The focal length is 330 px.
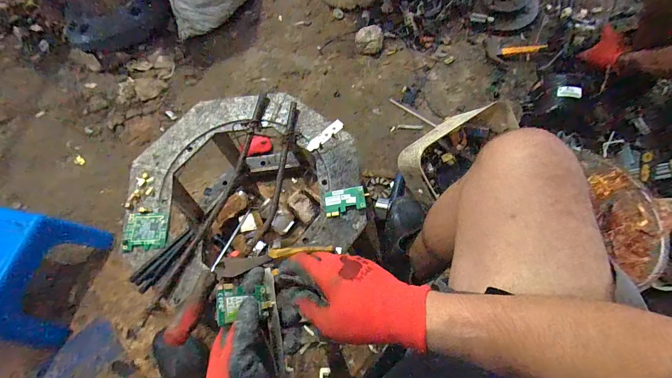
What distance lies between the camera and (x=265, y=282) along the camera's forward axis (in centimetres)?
41.1

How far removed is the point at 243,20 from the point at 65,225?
868 millimetres

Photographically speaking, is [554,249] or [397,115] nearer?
[554,249]

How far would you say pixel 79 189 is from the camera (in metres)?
1.04

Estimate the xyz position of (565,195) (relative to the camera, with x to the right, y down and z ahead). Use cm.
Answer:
(24.7, 0.7, 35.7)

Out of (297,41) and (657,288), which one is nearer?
(657,288)

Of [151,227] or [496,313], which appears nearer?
[496,313]

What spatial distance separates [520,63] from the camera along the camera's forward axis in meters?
1.04

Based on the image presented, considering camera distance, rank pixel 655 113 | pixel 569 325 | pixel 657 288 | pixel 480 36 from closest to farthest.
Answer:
pixel 569 325
pixel 657 288
pixel 655 113
pixel 480 36

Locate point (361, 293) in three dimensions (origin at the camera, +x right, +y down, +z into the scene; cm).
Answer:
(2.5, 10.1, 32.1)

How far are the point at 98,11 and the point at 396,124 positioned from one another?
1113 millimetres

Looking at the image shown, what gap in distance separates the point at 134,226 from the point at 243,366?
0.34 meters

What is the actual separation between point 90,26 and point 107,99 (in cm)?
28.4

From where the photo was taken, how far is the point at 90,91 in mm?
1148

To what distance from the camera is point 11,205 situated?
3.236 feet

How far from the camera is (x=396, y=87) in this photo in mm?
1065

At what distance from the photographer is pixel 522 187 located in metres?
0.37

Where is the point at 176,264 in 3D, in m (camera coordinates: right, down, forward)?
(-0.243, 0.116, 0.506)

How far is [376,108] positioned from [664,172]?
0.74m

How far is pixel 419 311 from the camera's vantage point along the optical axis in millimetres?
309

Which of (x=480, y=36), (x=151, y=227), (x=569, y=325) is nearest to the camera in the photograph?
(x=569, y=325)

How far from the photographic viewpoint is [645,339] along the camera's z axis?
10.24 inches

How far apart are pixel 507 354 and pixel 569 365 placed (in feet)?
0.15
